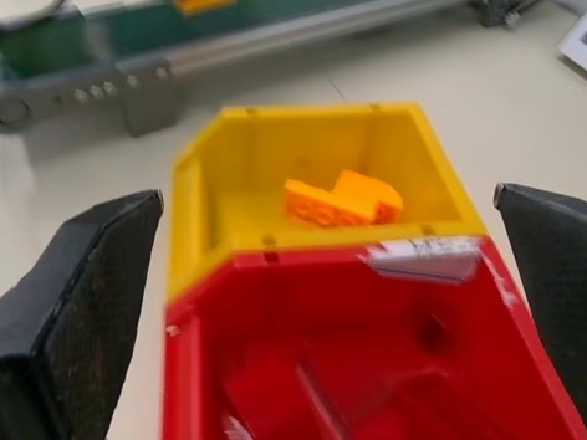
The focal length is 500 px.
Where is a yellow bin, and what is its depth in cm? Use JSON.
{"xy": [230, 174], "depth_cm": 37.5}
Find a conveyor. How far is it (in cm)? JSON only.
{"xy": [122, 56], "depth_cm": 38.0}
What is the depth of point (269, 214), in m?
0.37
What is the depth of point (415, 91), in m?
0.52
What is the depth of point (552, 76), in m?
0.58
